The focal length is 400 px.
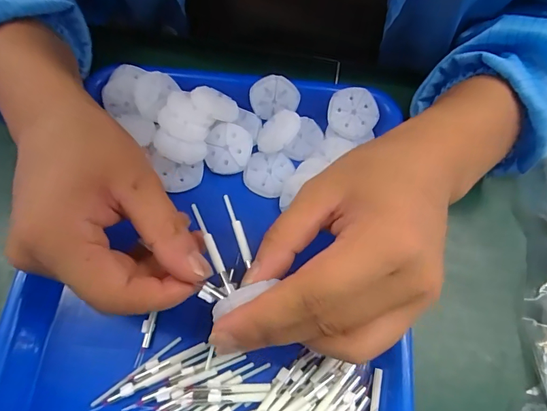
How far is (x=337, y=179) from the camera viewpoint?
0.208 meters

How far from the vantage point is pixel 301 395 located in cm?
24.8

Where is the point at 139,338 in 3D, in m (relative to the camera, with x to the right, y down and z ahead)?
(-0.087, 0.086, 0.262)

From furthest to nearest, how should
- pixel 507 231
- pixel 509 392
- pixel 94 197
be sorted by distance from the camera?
pixel 507 231
pixel 509 392
pixel 94 197

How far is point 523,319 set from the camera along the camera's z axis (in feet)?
0.925

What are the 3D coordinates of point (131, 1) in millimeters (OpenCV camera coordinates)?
(-114, -163, 323)

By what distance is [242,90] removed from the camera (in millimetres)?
315

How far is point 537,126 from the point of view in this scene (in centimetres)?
25.2

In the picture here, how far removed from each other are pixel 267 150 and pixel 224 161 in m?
0.034

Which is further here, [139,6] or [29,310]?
[139,6]

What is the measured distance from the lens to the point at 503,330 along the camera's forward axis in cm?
28.2

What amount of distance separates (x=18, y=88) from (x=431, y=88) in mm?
274

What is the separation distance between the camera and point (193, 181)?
30.3 centimetres

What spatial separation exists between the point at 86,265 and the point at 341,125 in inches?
8.24

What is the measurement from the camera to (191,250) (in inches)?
7.92

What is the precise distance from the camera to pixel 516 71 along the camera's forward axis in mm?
249

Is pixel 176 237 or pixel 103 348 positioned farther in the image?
pixel 103 348

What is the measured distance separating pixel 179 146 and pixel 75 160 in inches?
3.76

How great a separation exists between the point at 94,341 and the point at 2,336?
0.051 metres

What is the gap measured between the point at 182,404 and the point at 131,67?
24.2 cm

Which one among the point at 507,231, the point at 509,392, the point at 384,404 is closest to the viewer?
the point at 384,404

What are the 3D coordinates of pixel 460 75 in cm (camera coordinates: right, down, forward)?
(13.0, -9.0, 28.1)

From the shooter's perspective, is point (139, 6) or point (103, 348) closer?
point (103, 348)
